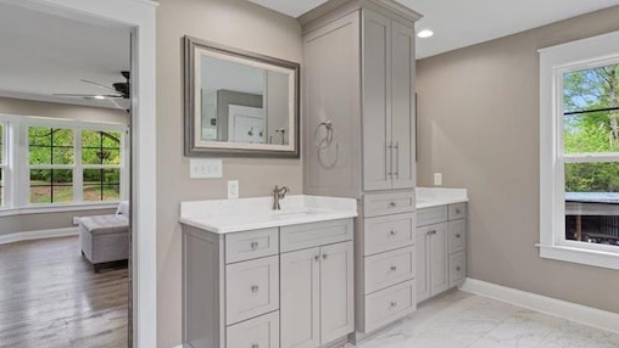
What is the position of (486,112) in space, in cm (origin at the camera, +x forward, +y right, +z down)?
(335, 167, -58)

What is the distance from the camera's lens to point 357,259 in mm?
2476

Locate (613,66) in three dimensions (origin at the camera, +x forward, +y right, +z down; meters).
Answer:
(2.73, 2.36, -0.84)

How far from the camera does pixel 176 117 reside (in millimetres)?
2224

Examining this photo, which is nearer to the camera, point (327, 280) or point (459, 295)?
point (327, 280)

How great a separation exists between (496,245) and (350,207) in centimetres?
173

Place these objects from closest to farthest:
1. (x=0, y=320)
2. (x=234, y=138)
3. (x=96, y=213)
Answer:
(x=234, y=138)
(x=0, y=320)
(x=96, y=213)

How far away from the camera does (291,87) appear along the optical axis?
275 centimetres

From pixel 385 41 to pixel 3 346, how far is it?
3404 mm

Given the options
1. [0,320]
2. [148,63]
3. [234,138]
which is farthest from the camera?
[0,320]

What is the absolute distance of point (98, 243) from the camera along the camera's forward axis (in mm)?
4304

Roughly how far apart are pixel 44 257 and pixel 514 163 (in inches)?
235

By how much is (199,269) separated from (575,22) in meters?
3.36

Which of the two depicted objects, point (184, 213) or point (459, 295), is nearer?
point (184, 213)

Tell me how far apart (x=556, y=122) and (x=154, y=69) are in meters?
3.10

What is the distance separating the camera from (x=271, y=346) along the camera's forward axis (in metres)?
2.04

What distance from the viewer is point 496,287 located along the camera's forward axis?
330 centimetres

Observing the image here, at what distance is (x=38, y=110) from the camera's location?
6.27m

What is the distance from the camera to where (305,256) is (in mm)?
2190

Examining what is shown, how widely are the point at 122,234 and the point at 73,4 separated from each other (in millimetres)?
3236

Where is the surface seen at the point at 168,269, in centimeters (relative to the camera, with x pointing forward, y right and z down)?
(220, -85, 58)

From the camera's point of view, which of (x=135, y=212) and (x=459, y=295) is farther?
(x=459, y=295)

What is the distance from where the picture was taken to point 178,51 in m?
2.23
